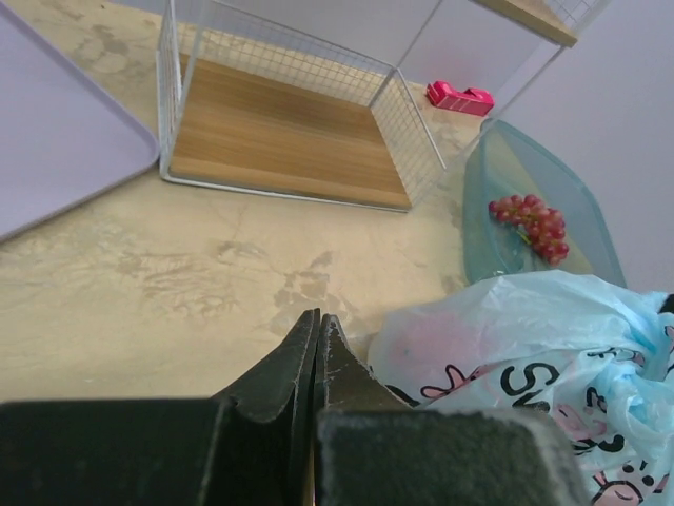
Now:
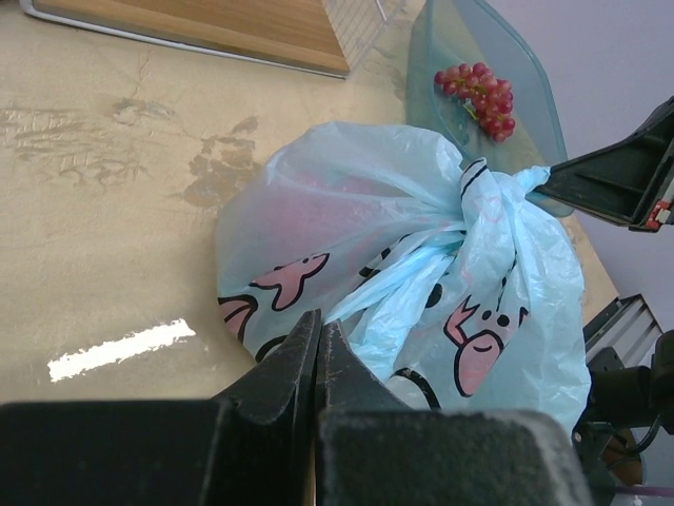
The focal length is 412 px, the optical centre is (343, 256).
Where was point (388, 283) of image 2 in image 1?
hidden
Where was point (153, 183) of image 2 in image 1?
[244, 316]
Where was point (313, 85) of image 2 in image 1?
[379, 221]
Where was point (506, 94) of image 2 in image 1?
[557, 222]
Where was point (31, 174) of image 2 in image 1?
[152, 310]
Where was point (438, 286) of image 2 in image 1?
hidden
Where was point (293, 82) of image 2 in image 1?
[362, 219]
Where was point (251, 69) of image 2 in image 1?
[327, 209]
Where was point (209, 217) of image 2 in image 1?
hidden
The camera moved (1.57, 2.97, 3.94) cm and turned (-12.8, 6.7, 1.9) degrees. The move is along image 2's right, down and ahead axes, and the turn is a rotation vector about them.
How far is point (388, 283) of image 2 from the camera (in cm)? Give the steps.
In image 1: hidden, so can't triangulate
Depth by eye ~ 16.7 cm
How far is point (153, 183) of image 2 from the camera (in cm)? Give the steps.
In image 1: (244, 316)
Lens distortion: small
Without the rotation = (244, 316) rotated by (12.8, -6.7, -1.9) degrees = (193, 228)
Shift in y = 228 - 183 = 45 px
Pixels from centre = 228 - 256 = -28 px
Depth = (focal length * move down - pixels from centre * move ahead) / shift = (412 * 2.97 - (-28) * 3.94) / 45 = (1223.64 - (-110.32)) / 45 = 1333.96 / 45 = 29.6 cm
